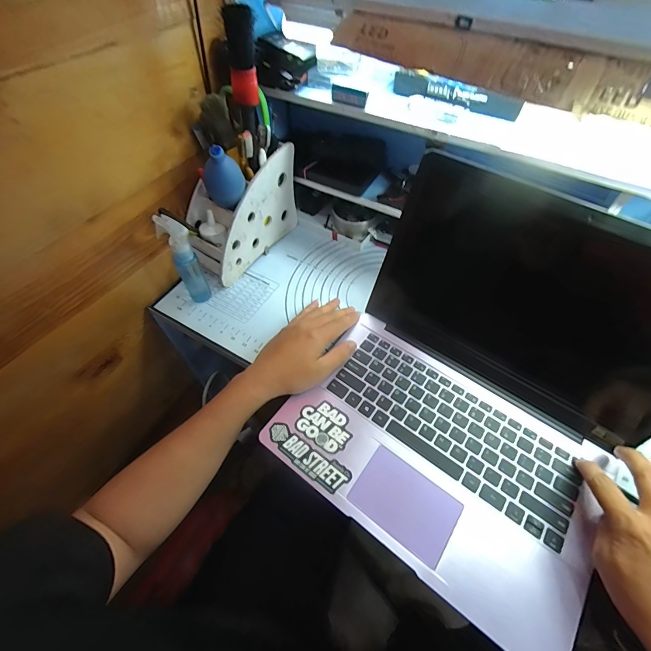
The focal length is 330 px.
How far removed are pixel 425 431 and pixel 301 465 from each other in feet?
0.468

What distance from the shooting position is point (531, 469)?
35.0 centimetres

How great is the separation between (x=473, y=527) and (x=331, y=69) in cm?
54.6

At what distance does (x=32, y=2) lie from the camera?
255 millimetres

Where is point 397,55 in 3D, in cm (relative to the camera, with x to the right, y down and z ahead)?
(6.7, -25.2, 30.8)

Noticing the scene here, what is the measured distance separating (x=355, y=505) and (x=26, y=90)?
0.471 metres

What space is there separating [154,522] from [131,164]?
394 millimetres

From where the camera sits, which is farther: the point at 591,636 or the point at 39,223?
the point at 591,636

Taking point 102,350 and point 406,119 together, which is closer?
point 406,119

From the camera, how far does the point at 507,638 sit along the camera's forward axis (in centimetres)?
28.0

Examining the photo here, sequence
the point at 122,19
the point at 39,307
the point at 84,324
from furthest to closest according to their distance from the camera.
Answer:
the point at 84,324 → the point at 39,307 → the point at 122,19

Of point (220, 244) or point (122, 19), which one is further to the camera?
point (220, 244)

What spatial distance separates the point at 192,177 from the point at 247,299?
18.1 centimetres

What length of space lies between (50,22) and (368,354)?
43.0 cm

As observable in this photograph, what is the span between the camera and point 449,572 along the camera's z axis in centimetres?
30.3

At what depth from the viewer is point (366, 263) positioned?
0.536 m

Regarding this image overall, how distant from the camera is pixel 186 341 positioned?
1.807 ft

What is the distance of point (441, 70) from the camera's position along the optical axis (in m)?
0.294

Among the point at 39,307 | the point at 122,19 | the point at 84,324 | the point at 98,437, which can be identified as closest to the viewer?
the point at 122,19

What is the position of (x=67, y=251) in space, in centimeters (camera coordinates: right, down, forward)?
(-28.0, -8.1, 35.8)

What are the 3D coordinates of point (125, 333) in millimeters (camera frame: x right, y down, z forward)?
(-288, 12, 475)

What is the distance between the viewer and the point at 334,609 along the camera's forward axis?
20.22 inches

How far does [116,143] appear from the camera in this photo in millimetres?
356
